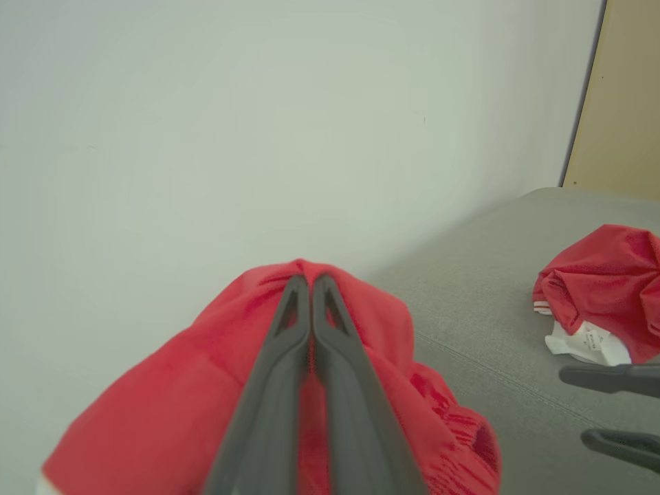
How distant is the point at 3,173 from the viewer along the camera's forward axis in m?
0.281

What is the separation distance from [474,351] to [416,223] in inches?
16.63

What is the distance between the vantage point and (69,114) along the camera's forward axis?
301mm

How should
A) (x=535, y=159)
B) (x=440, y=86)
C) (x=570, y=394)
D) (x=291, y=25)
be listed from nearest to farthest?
1. (x=570, y=394)
2. (x=291, y=25)
3. (x=440, y=86)
4. (x=535, y=159)

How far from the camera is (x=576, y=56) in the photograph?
1190 mm

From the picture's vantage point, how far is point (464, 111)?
778mm

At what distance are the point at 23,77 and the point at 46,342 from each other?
0.275 m

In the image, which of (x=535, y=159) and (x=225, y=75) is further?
(x=535, y=159)

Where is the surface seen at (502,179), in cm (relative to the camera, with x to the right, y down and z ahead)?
(54.6, -21.7, 106.1)

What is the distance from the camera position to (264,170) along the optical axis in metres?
0.471

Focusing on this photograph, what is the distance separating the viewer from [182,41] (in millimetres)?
345

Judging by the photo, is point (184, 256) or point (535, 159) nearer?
point (184, 256)

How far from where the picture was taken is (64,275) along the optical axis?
344mm

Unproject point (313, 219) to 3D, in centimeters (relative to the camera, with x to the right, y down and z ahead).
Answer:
(-2.7, -4.8, 57.1)

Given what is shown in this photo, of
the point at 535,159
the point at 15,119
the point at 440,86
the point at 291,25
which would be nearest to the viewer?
the point at 15,119

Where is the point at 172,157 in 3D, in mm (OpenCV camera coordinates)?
(-185, -106, 381)

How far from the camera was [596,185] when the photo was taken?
1.396m

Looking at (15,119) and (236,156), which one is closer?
(15,119)

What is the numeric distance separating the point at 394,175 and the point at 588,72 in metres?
1.262

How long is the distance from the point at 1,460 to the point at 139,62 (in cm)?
47.8

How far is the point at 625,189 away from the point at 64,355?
1.825 meters

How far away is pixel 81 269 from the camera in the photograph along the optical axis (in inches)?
13.92

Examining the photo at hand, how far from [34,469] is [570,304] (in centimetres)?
66.7
